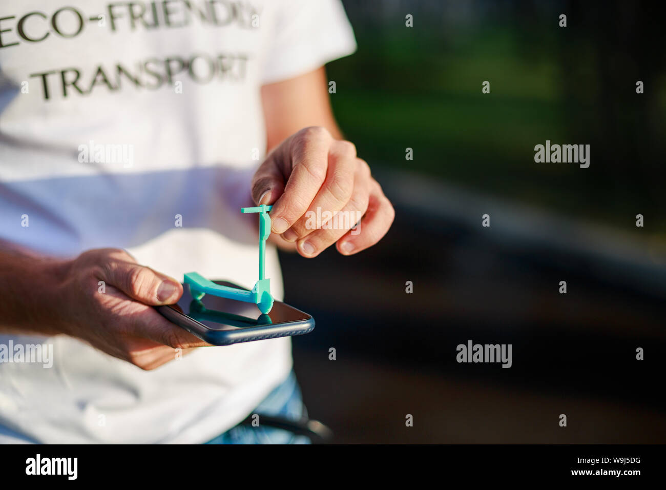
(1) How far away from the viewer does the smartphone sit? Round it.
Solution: 68 cm
